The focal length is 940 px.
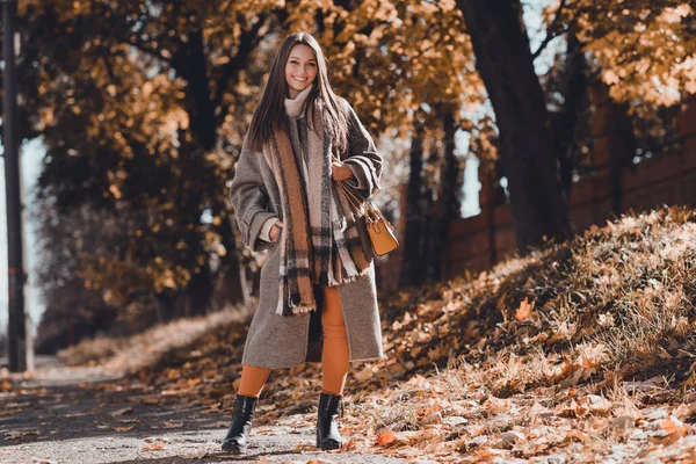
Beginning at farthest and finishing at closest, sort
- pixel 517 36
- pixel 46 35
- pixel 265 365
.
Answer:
1. pixel 46 35
2. pixel 517 36
3. pixel 265 365

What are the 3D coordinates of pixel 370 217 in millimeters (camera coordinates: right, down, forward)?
(111, -71, 4652)

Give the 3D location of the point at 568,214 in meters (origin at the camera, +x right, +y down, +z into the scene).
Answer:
(2.10, -0.17, 8.96)

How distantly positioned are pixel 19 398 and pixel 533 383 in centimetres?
638

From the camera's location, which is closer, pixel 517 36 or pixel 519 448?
pixel 519 448

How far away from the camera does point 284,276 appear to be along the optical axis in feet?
14.9

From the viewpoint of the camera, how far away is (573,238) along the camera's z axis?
28.7 ft

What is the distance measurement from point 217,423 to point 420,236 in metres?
8.44

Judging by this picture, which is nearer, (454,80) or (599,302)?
(599,302)

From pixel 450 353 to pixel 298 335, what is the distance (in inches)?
99.8

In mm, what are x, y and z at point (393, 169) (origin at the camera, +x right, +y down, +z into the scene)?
(1066, -1444, 21984)

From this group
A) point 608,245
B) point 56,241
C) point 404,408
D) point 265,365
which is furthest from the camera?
point 56,241

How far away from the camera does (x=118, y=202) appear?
19344 millimetres

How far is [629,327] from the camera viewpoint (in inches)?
220

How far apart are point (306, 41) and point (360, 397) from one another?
9.34 ft

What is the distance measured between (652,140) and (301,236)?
340 inches

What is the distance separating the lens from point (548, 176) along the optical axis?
8.90 meters

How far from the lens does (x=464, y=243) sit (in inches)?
564

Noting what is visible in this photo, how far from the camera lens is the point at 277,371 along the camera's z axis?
29.8 feet

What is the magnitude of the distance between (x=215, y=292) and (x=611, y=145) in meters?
9.51

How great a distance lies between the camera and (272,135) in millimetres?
4648

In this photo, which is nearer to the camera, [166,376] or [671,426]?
[671,426]

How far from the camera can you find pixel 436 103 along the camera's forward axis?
11.6 meters
